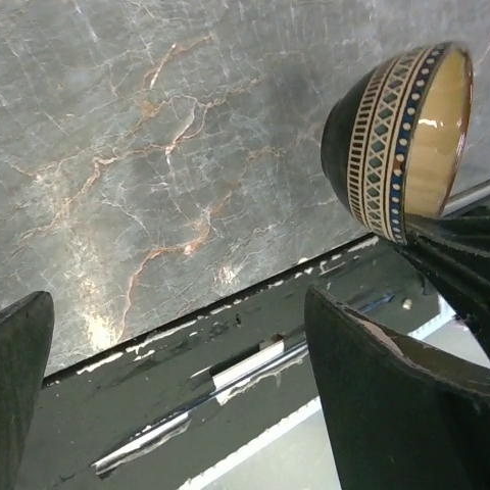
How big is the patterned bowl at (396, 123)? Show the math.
Actual size ≈ 9.6 cm
Edge pixels: (369, 229), (417, 48)
Size in pixels = √((417 − 369)² + (229 − 48)²) = 187 px
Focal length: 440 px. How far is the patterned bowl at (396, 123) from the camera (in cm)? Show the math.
Distance from the camera = focal length × actual size / size in pixels = 440 × 9.6 / 187 = 22.6 cm
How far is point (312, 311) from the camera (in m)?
0.139
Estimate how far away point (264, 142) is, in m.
0.316
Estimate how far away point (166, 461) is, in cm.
29.9
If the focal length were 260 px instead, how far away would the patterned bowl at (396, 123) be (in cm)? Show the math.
Distance from the camera = focal length × actual size / size in pixels = 260 × 9.6 / 187 = 13.3 cm
